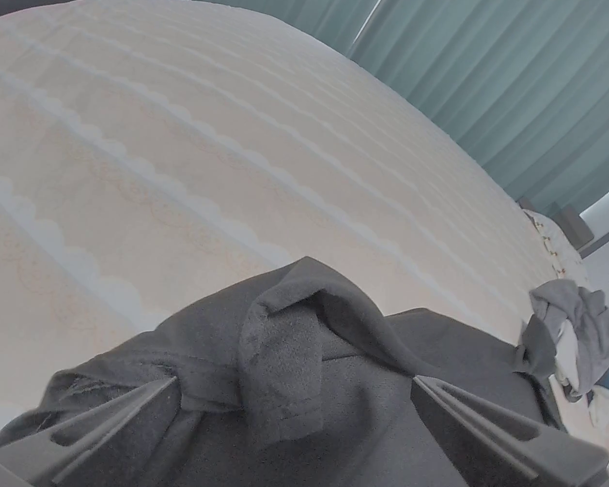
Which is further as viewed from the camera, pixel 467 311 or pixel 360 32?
pixel 360 32

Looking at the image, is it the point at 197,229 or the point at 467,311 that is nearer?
the point at 197,229

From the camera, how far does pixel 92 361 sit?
0.254 ft

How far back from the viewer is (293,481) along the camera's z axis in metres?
0.085

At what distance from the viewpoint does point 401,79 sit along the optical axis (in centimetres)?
115.5

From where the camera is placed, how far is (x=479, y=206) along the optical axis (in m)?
0.513

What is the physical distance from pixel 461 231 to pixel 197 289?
37.5cm

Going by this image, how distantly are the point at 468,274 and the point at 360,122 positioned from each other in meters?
0.292

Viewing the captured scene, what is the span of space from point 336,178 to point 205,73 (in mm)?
216

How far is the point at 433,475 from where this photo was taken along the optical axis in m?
0.112

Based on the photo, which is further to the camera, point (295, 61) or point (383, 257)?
point (295, 61)

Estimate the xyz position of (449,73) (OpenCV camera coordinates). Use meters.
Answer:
(0.740, -0.869, 1.041)

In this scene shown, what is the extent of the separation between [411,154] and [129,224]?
0.463 meters

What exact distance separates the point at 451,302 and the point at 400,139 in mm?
361

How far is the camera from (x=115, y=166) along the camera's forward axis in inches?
5.50

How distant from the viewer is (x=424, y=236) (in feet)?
0.895

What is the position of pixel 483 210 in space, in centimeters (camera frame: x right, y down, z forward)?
(41.5, -8.1, 51.3)

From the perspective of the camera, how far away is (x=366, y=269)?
0.631 feet

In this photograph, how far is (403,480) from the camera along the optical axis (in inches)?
4.09

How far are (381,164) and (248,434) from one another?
334mm

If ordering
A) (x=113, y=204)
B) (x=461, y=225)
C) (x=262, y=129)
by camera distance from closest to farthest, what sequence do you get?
(x=113, y=204), (x=262, y=129), (x=461, y=225)

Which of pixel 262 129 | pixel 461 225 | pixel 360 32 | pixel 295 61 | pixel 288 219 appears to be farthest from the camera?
pixel 360 32

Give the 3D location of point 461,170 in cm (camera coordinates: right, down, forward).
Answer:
(44.5, -21.1, 63.8)
